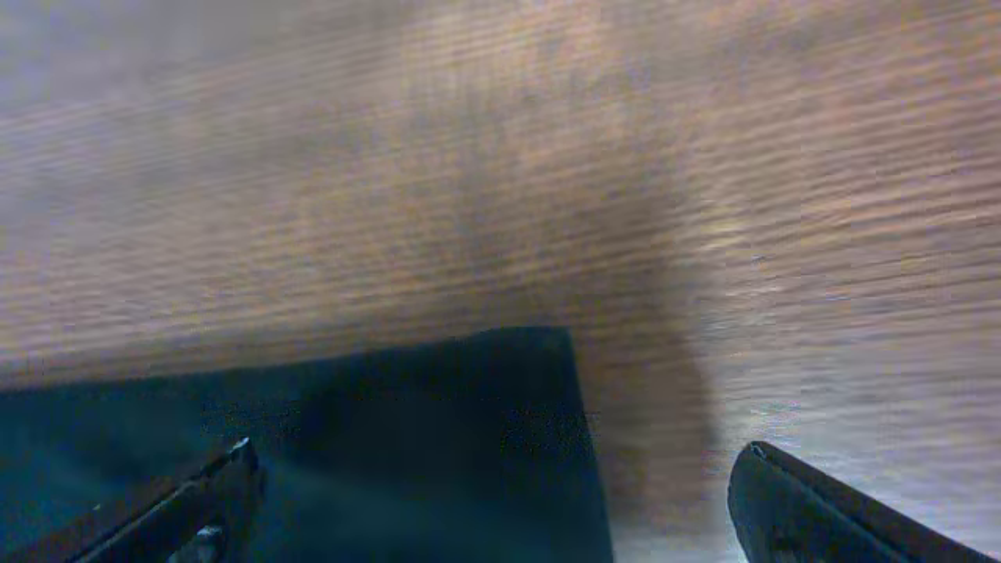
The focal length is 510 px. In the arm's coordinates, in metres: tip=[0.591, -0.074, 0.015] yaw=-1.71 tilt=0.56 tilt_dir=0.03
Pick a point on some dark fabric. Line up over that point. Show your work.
Dark fabric: pixel (423, 443)
Going straight down, the gripper lands at: (503, 448)
Gap right in the image: about -0.018 m
Gap up in the image: about 0.000 m
Image right, in the arm's axes = (cos(yaw), sin(yaw)) = (cos(-1.71), sin(-1.71)) = (-0.139, -0.990)
Image up, in the arm's axes = (-sin(yaw), cos(yaw)) = (0.990, -0.139)
Move = gap right * image right + gap up * image up = -0.018 * (-0.139, -0.990) + 0.000 * (0.990, -0.139) = (0.003, 0.018) m
Target = tip + move = (0.591, -0.074) + (0.003, 0.018) = (0.594, -0.056) m
Distance to move = sqrt(0.003^2 + 0.018^2) = 0.018 m
Lined up to begin with (within 0.02 m)? 0.018 < 0.02, so yes
